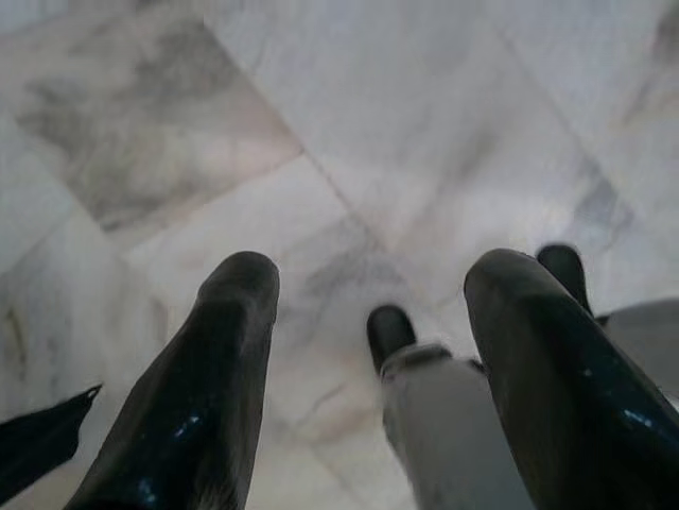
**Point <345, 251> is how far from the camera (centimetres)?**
~62.8 cm

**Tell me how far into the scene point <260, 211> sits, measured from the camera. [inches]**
~24.8 in

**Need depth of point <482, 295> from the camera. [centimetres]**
~9.6 cm

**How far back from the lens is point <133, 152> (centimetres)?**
~62.8 cm

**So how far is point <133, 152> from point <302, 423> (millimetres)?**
~475 mm

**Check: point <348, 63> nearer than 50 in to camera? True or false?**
true

